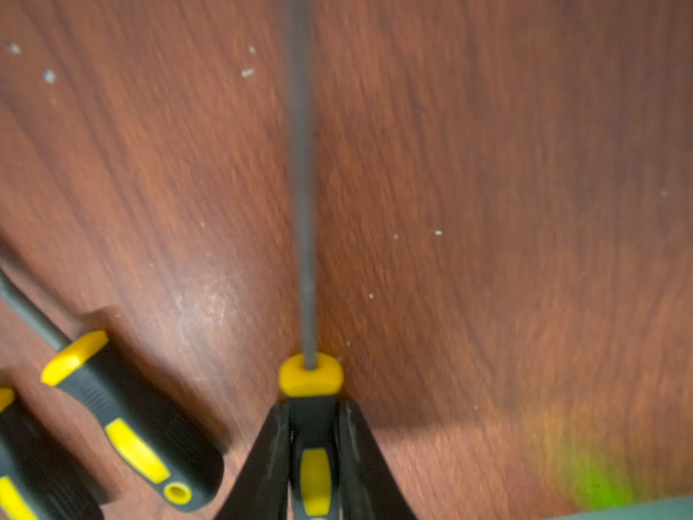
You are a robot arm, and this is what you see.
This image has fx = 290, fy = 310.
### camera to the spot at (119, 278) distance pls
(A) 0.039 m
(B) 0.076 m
B

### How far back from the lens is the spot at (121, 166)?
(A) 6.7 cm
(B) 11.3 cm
A

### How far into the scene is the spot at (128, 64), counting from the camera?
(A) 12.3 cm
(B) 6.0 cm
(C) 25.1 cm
B

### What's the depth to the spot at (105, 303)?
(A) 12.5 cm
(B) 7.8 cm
B

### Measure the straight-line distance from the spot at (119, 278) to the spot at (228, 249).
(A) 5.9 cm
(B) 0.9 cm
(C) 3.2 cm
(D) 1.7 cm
C

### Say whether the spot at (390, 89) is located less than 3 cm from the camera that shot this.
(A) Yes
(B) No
B

